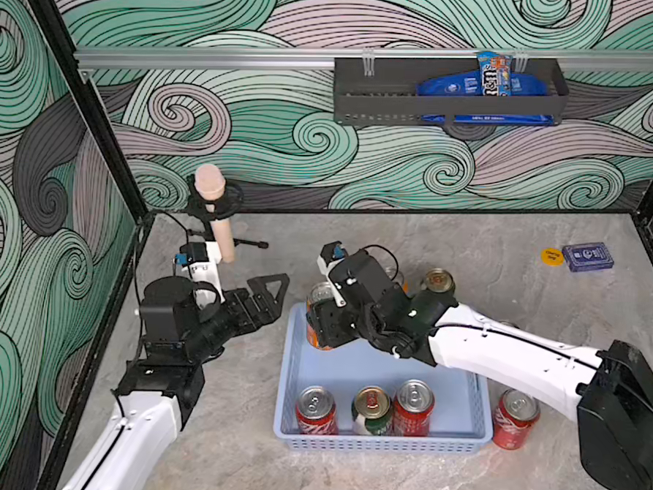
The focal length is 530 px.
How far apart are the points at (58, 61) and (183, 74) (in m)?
0.214
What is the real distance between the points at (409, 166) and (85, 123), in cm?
67.0
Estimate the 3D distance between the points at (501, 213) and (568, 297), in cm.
26.3
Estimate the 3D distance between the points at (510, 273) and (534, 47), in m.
0.445
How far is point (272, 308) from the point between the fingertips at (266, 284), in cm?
10.1
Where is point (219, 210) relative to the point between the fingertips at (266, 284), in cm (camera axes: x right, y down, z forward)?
-10.1, -12.3, 9.8
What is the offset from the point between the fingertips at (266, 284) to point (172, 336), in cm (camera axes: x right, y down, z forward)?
-7.2, 4.9, -20.3
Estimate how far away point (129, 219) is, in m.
1.246
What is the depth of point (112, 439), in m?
0.513
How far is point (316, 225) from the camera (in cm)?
121.6
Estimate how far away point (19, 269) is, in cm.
85.2
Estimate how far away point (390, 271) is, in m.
1.129
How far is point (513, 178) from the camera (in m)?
1.216
